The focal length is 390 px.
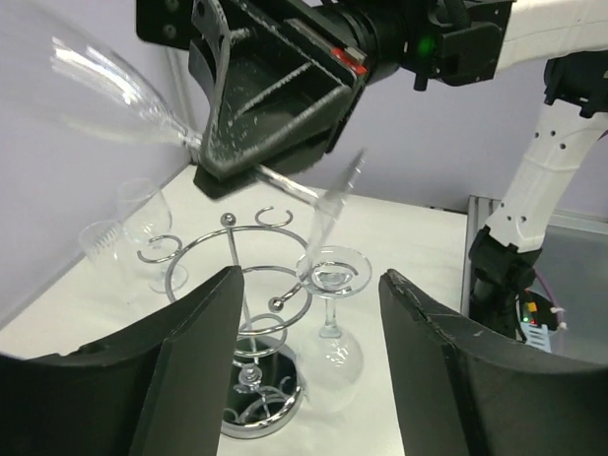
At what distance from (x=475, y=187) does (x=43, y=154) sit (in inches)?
34.06

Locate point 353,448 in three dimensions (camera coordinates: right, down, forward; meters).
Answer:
(0.061, 0.274, 0.473)

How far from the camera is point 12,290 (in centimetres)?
66.8

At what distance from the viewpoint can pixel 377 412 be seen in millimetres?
507

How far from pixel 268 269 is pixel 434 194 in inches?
17.57

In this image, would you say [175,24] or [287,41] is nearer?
[287,41]

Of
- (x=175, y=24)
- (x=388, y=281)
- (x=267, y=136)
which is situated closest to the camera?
(x=388, y=281)

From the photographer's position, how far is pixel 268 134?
169 mm

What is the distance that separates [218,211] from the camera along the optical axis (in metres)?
0.868

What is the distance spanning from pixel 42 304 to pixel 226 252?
32.9 cm

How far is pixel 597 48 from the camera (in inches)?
13.92

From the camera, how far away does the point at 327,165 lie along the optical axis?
0.949 metres

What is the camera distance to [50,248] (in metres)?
0.723

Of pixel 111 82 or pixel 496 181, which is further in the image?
pixel 496 181

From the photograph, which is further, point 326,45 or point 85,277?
point 85,277

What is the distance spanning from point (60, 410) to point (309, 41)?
183 mm

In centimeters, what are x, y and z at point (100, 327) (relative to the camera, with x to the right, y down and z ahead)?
(-33.6, 16.4, 63.0)

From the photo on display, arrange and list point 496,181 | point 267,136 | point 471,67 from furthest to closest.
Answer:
point 496,181 → point 471,67 → point 267,136

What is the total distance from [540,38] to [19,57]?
352 millimetres

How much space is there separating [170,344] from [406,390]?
2.65 inches

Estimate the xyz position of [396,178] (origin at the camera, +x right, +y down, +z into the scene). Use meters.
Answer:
(0.219, -0.117, 0.910)

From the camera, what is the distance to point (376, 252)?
74.7cm

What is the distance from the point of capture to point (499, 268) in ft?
1.765
